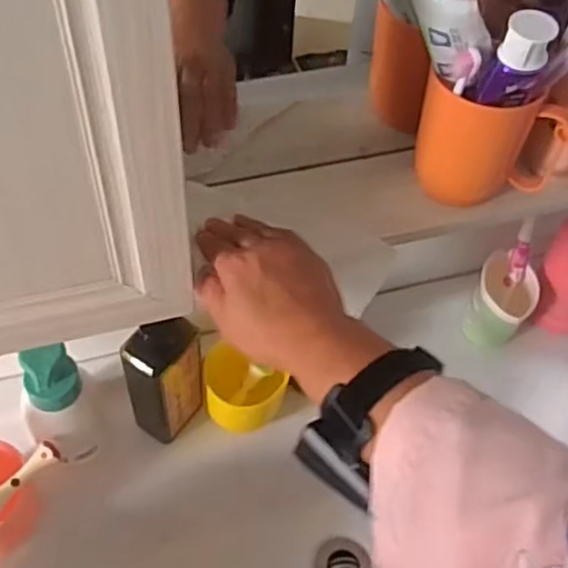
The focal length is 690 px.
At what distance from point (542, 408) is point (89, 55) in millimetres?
628

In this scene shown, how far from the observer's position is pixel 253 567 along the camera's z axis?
77.0cm

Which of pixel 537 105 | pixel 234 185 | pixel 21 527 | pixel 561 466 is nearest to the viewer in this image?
pixel 561 466

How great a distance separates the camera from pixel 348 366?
1.361 feet

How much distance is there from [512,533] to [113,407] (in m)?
0.463

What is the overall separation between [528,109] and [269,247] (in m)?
0.212

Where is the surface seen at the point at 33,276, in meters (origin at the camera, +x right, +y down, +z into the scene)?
(-0.159, -0.005, 0.440)

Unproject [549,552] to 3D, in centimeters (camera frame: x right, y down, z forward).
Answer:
(10.9, 11.0, 29.3)

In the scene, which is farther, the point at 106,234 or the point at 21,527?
the point at 21,527

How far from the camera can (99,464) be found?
684 millimetres

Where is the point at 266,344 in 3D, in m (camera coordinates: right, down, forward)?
(-0.011, 0.038, 0.435)

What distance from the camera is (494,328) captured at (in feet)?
2.557

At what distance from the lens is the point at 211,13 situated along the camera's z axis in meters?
0.656

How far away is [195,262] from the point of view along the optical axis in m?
0.491

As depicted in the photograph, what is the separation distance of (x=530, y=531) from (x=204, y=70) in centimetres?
45.9

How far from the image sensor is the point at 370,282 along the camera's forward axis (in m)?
0.549

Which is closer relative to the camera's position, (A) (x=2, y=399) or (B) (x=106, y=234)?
(B) (x=106, y=234)

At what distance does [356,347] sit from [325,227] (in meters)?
0.156

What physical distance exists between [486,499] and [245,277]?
201 millimetres

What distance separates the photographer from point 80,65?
1.077 feet

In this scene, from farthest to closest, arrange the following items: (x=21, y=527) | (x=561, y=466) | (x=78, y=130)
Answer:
1. (x=21, y=527)
2. (x=78, y=130)
3. (x=561, y=466)

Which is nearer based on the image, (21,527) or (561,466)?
(561,466)

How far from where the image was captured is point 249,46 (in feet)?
7.605
